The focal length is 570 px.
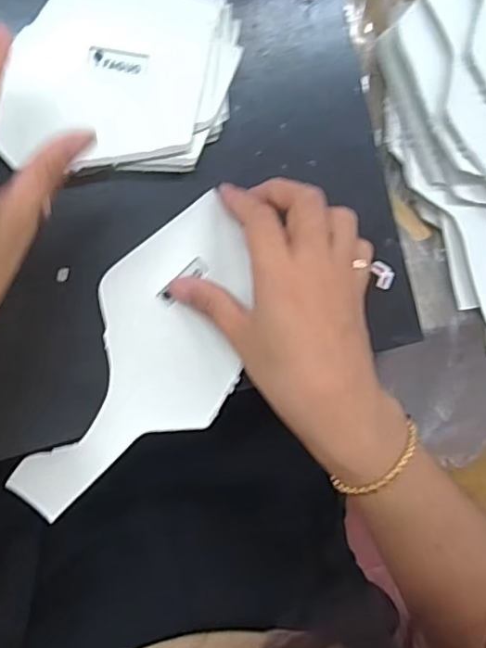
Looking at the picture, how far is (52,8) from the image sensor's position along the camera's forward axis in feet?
0.958

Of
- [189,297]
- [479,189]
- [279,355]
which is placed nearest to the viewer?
[279,355]

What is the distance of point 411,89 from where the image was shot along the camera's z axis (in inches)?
14.35

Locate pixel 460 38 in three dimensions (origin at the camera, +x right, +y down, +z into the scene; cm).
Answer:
(13.6, -18.1, 36.0)

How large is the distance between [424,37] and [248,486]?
1.078 feet

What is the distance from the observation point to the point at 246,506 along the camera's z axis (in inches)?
17.14

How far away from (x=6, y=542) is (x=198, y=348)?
7.92 inches

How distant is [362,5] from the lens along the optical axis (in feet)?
1.249

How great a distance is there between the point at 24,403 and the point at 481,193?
1.054ft

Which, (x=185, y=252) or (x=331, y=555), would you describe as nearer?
(x=185, y=252)

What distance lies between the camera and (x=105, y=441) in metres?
0.345

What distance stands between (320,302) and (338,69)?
0.532ft

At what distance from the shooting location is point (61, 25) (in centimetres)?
29.4

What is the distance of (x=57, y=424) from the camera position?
1.108 feet

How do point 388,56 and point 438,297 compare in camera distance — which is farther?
point 438,297

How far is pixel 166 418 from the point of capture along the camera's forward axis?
349 millimetres

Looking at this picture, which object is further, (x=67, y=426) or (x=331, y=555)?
(x=331, y=555)

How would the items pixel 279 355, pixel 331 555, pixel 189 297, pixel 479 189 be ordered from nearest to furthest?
1. pixel 279 355
2. pixel 189 297
3. pixel 479 189
4. pixel 331 555

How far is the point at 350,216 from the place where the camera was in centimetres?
32.8

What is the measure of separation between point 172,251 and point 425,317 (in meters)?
0.187

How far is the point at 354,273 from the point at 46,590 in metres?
0.287

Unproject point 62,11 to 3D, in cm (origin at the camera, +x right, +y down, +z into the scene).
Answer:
(-10.2, -17.8, 29.4)

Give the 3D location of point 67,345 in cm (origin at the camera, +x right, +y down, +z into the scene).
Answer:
(-10.5, 1.2, 33.4)
